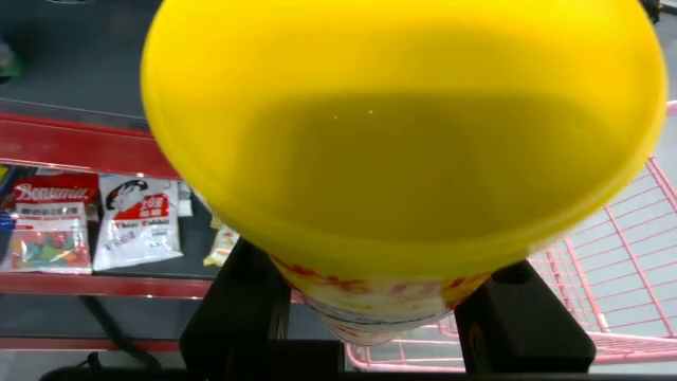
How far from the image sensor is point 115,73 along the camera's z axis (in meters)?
0.281

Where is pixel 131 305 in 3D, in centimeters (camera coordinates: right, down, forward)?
(-54.3, 29.5, 91.7)

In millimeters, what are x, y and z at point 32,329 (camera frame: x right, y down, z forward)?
(-739, 329, 846)

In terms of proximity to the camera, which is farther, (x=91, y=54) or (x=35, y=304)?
(x=35, y=304)

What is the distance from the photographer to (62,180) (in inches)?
23.53

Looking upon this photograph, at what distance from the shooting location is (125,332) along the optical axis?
881 mm

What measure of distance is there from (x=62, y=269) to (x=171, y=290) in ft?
0.557

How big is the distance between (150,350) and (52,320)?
0.810 feet

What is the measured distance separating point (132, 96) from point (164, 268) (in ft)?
1.348

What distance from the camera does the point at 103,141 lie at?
26.3 centimetres

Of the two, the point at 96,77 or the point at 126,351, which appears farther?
the point at 126,351

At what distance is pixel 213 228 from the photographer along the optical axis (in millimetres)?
655

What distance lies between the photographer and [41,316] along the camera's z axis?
0.860 meters

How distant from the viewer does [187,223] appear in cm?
64.7

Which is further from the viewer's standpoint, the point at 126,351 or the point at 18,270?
the point at 126,351

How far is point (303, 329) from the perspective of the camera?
969mm

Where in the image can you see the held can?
(407, 126)

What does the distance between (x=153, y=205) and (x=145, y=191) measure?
31 mm
